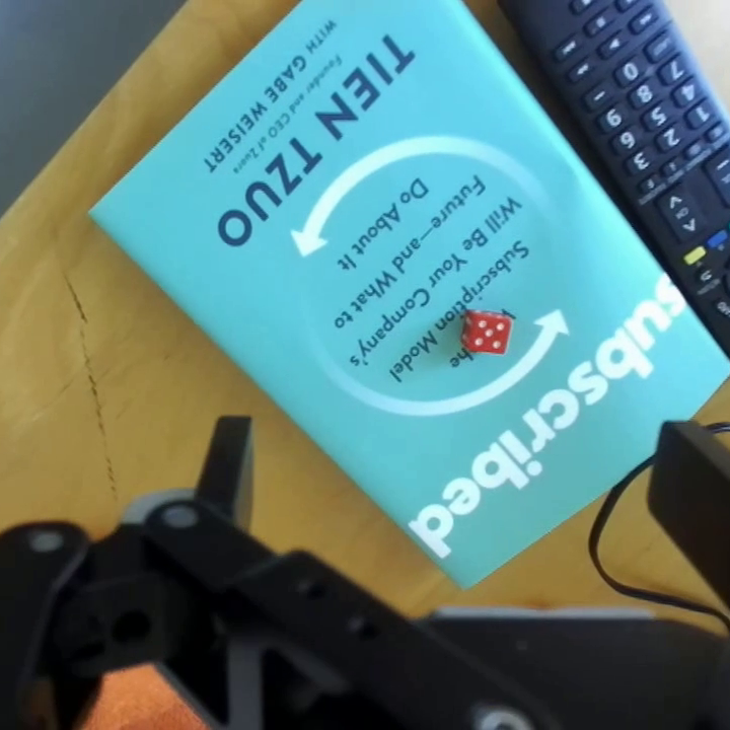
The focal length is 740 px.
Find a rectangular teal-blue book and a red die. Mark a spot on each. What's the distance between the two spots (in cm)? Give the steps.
Rectangular teal-blue book: at (363, 201), depth ≈ 29.5 cm
Red die: at (485, 336), depth ≈ 30.8 cm
Gap across the image ≈ 7.4 cm
Depth gap = 30.8 - 29.5 = 1.3 cm
Total distance = sqrt(gap across the image^2 + depth gap^2) = sqrt(7.4^2 + 1.3^2) = 7.5 cm
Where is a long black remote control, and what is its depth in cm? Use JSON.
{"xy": [606, 44], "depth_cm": 28.7}
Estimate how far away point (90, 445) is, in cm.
34.3
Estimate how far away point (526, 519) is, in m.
0.34
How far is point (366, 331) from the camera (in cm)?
31.0
